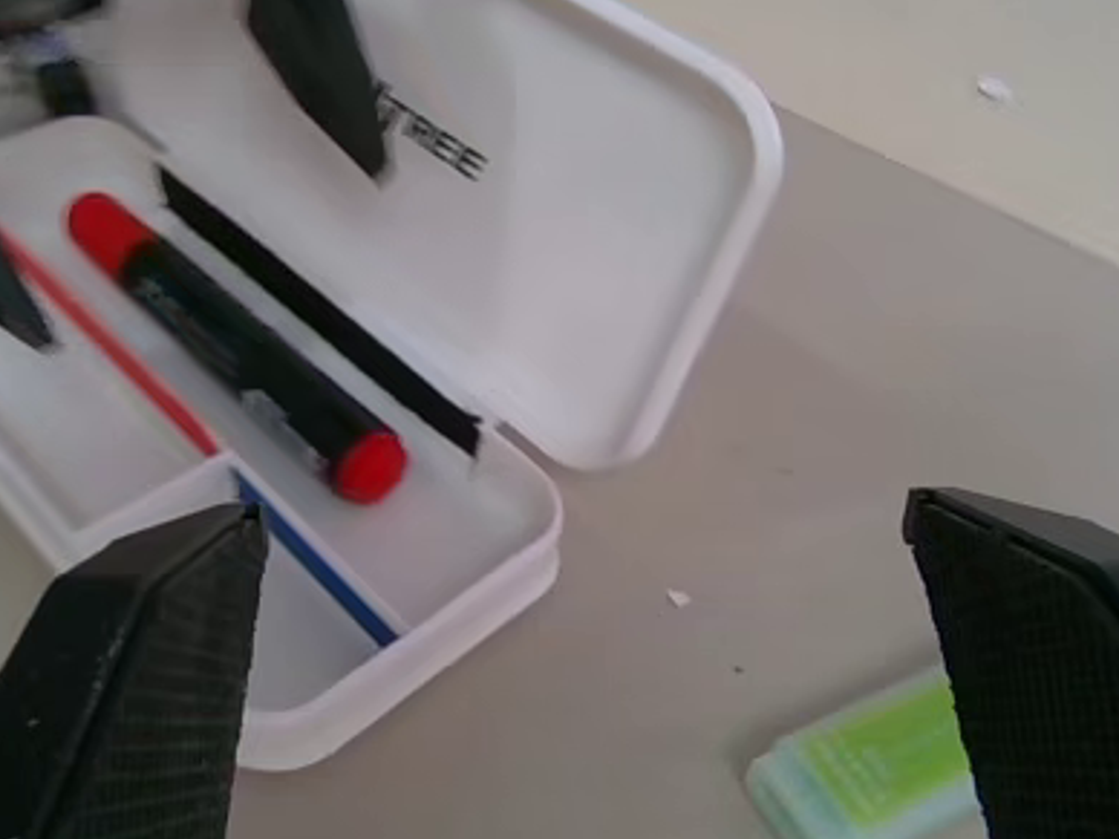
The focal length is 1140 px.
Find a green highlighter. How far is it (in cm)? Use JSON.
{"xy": [872, 779], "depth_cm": 21.3}
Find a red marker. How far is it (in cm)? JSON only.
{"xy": [353, 451], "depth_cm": 24.3}
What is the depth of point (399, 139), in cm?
26.7
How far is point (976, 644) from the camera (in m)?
0.091
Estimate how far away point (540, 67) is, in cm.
23.5
